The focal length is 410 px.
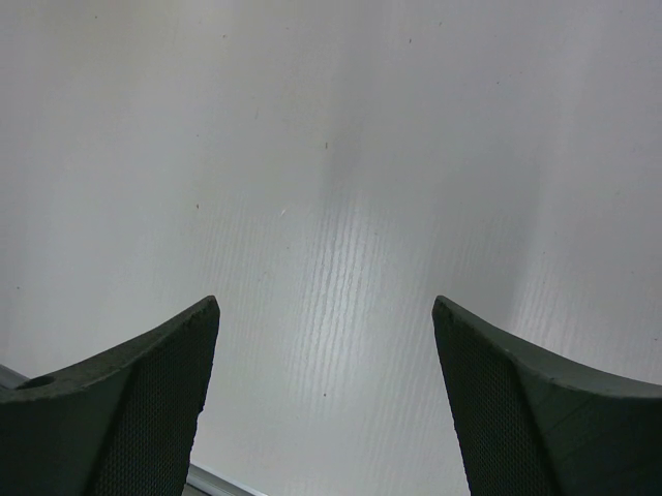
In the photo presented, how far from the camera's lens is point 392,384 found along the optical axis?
269mm

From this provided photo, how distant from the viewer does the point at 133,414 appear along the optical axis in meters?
0.08

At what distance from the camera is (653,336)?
0.709ft

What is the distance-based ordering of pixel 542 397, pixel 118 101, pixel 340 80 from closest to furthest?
pixel 542 397
pixel 340 80
pixel 118 101

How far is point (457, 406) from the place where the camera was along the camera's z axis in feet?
0.40

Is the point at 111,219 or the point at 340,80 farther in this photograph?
the point at 111,219

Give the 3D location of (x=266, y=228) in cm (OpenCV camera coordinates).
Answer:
(-4.7, -1.5, 30.6)

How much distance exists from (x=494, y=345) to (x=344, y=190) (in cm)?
19.9

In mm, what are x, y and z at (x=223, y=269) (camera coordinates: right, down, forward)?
(-83, 16, 320)

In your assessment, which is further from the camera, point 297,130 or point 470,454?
point 297,130

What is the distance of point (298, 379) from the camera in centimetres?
29.5

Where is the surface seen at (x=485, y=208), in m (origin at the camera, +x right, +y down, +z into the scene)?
(0.096, -0.025, 0.248)

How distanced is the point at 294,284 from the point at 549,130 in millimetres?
192

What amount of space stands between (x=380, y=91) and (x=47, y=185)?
343 mm

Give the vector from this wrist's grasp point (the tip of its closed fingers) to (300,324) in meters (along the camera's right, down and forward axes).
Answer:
(-0.019, 0.034, 0.146)

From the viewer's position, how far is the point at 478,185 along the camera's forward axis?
250 millimetres

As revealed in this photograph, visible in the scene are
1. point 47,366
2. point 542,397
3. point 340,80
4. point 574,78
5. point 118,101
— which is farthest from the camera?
point 47,366

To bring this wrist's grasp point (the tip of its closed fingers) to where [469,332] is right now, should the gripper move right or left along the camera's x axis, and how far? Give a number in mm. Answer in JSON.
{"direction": "right", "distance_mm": 40}

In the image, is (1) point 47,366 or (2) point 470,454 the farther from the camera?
(1) point 47,366

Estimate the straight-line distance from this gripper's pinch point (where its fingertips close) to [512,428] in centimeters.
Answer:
7.9

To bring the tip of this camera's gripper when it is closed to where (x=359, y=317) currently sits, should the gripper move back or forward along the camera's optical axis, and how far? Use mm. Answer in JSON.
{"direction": "forward", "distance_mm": 129}

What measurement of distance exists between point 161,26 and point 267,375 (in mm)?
307

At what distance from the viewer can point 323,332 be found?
0.29m

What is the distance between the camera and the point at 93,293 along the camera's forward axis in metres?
0.37

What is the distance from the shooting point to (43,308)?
0.40 metres

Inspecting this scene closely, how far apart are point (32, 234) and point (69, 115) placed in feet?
0.42

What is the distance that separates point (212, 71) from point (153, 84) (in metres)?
0.06
